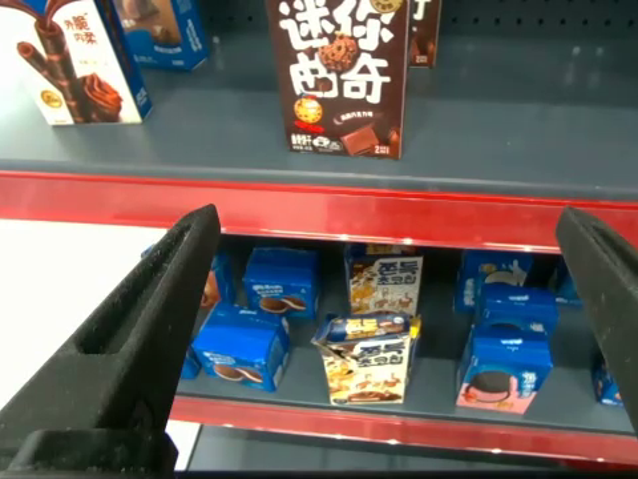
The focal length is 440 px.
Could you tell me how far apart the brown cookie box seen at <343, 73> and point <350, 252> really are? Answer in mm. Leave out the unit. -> 342
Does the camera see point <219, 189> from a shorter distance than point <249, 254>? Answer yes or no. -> Yes.
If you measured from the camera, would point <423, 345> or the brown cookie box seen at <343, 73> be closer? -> brown cookie box seen at <343, 73>
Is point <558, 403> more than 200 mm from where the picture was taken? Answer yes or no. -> Yes.
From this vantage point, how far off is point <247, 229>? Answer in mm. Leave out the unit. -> 343
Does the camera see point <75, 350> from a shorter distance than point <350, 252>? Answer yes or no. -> Yes.
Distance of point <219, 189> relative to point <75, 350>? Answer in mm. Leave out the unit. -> 259
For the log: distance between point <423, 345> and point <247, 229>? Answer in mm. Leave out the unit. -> 428
